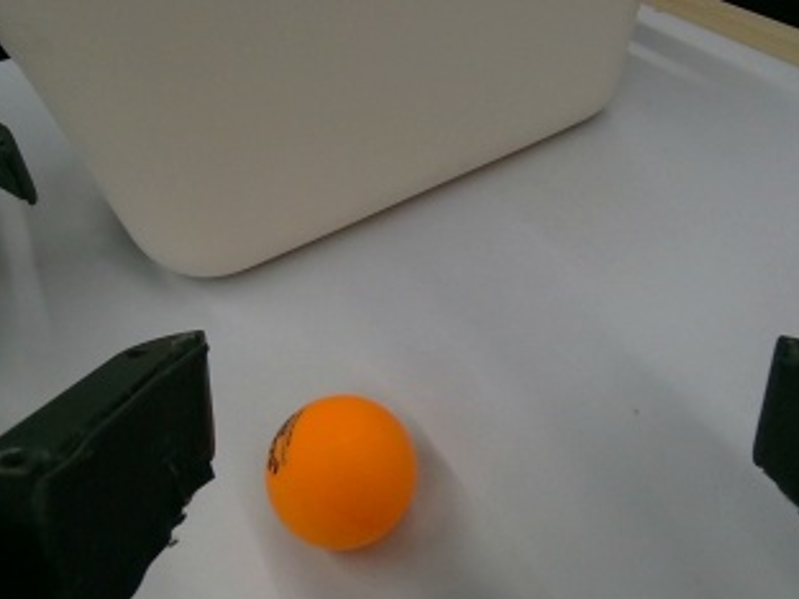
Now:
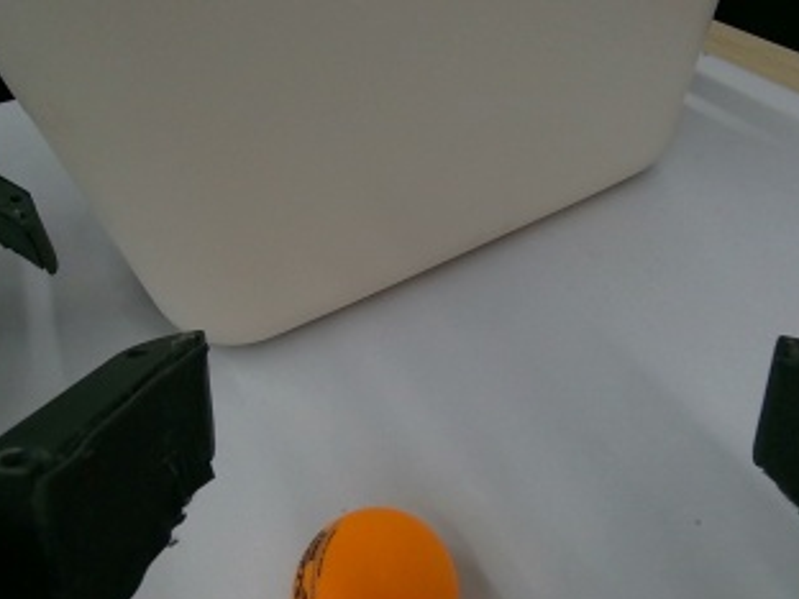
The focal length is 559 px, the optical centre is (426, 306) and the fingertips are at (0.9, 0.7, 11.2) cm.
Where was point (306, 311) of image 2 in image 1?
[277, 244]
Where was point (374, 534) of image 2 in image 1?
[342, 416]
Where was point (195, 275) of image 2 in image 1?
[172, 205]
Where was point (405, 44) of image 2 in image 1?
out of view
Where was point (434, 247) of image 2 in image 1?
[394, 183]
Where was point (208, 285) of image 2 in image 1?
[185, 216]
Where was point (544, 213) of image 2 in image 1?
[499, 155]
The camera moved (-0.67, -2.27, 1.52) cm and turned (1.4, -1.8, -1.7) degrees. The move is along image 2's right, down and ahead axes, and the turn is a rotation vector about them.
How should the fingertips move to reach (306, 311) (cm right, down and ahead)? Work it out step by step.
In image 1: (277, 244)
Lens distortion: small
Corrected for the turn = (277, 244) rotated by (-1.4, 1.8, 1.7) degrees = (298, 254)
Parallax in y = 254 - 311 = -57 px
Pixels from centre = 254 - 306 = -52 px
Depth = (focal length · move down - pixels from centre · move ahead) / parallax = (559 · (-2.27) - (-52) · 1.52) / (-57) = (-1268.93 - (-79.04)) / (-57) = -1189.89 / (-57) = 20.9 cm
Right of the camera = (x - centre x) · depth / focal length = (306 - 426) · 20.9 / 559 = -4.5 cm
Down from the camera = (y - centre y) · depth / focal length = (311 - 306) · 20.9 / 559 = 0.2 cm
Offset = (right, down, depth) - fingertips = (-4.5, 0.2, 20.9) - (0.9, 0.7, 11.2) = (-5.4, -0.5, 9.7) cm
Would the fingertips close on that exact spot? no
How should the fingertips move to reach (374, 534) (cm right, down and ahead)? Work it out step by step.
In image 1: (342, 416)
Lens distortion: small
Corrected for the turn = (342, 416) rotated by (-1.4, 1.8, 1.7) degrees = (356, 427)
Parallax in y = 427 - 534 = -107 px
Pixels from centre = 427 - 306 = 121 px
Depth = (focal length · move down - pixels from centre · move ahead) / parallax = (559 · (-2.27) - 121 · 1.52) / (-107) = (-1268.93 - 183.92) / (-107) = -1452.85 / (-107) = 13.6 cm
Right of the camera = (x - centre x) · depth / focal length = (374 - 426) · 13.6 / 559 = -1.3 cm
Down from the camera = (y - centre y) · depth / focal length = (534 - 306) · 13.6 / 559 = 5.5 cm
Offset = (right, down, depth) - fingertips = (-1.3, 5.5, 13.6) - (0.9, 0.7, 11.2) = (-2.2, 4.8, 2.4) cm
Would the fingertips close on that exact spot? no
